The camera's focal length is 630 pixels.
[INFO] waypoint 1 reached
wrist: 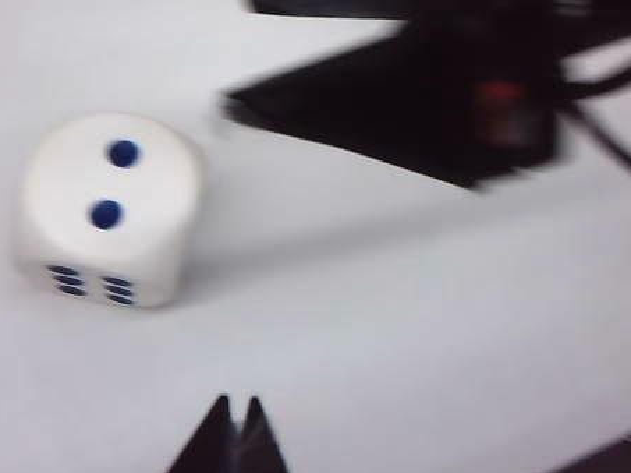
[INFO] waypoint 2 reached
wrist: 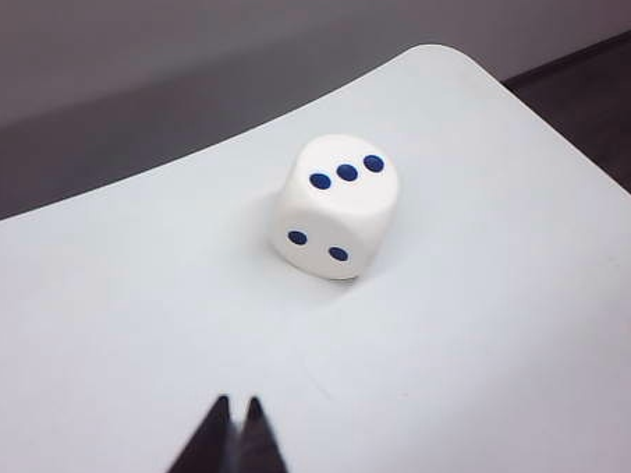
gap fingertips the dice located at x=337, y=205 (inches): 14
